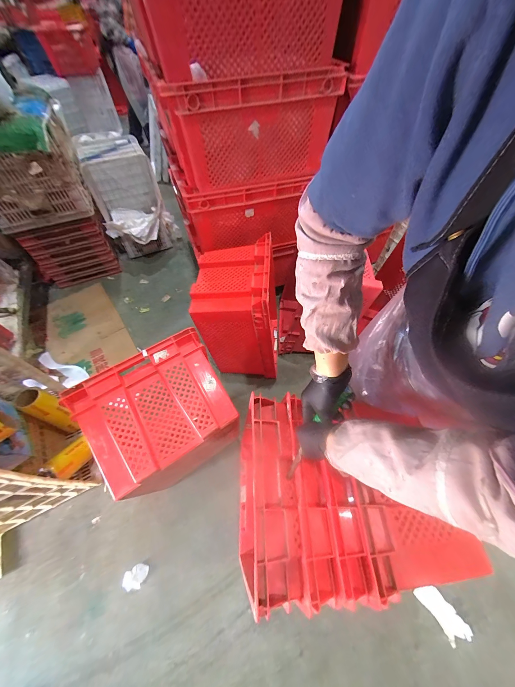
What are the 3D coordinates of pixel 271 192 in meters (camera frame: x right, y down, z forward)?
(0.063, -0.667, 1.084)

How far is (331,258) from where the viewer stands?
1.045ft

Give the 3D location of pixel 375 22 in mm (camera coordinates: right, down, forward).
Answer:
(370, -1008, 769)

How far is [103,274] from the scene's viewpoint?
1880mm

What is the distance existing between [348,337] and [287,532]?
0.424m

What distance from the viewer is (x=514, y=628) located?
86.7 centimetres

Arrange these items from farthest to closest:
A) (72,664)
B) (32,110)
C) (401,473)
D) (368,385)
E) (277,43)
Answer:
(32,110) > (72,664) > (277,43) > (368,385) > (401,473)

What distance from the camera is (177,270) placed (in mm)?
2038

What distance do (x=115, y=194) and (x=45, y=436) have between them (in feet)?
5.796

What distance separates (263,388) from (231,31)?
1.318m

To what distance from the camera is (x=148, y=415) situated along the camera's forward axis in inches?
27.65

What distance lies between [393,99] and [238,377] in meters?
1.310

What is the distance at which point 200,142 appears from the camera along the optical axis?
84.0cm

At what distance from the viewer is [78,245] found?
156.9cm

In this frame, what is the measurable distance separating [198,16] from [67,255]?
1.461 metres

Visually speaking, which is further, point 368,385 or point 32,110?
point 32,110

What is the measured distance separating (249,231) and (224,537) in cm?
137.9

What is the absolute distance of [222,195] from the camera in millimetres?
1030

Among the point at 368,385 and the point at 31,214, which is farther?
the point at 31,214

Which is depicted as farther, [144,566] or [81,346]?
[81,346]

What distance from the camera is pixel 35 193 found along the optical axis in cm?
121.7

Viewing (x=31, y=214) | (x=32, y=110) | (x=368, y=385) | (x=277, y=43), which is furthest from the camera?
(x=31, y=214)

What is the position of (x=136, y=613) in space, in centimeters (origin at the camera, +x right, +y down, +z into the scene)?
(-43.4, 96.9, 87.7)
